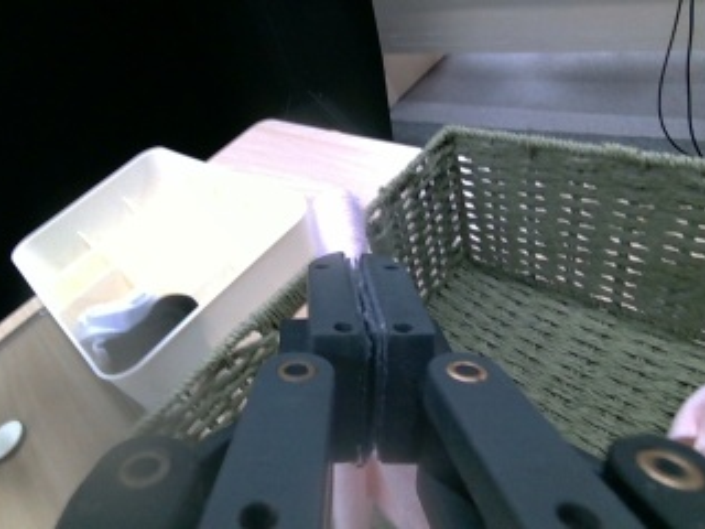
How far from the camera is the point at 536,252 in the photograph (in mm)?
330

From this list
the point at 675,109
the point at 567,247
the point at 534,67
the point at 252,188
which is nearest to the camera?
the point at 567,247

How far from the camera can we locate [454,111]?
1.774m

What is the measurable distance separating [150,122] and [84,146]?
0.204 m

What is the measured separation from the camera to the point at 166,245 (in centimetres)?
51.9

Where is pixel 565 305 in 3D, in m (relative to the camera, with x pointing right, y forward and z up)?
(0.139, 0.328, -0.027)

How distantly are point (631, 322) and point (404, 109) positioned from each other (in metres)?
1.713

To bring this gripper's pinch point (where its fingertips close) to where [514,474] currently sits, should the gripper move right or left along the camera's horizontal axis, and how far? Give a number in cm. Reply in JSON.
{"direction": "right", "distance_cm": 1.9}

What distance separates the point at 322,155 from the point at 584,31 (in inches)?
42.99

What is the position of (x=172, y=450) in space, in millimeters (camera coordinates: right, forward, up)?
(-22, 56, -23)

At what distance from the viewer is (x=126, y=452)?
0.180ft

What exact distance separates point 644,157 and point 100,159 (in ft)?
4.496

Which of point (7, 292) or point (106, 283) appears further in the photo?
point (7, 292)

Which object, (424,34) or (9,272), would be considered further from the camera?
(424,34)

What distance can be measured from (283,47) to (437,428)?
5.311ft

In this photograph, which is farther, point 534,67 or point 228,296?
point 534,67

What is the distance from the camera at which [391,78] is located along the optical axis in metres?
1.889

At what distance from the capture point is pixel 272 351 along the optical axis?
0.252 m

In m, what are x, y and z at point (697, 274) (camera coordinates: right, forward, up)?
(0.179, 0.264, -0.005)

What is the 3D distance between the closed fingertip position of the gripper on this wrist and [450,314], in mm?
246

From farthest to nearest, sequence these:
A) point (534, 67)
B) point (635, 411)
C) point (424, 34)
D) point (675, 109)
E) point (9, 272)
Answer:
point (534, 67), point (424, 34), point (675, 109), point (9, 272), point (635, 411)

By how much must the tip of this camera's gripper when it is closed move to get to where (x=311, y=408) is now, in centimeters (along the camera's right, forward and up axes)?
(-0.4, -5.1, -1.3)

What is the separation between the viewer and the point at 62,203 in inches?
49.02

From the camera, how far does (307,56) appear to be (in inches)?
57.81

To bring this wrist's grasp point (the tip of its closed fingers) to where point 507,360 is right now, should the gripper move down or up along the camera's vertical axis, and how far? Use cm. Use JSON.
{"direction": "down", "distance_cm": 5.4}

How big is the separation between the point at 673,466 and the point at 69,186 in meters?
1.460

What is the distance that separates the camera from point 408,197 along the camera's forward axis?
11.71 inches
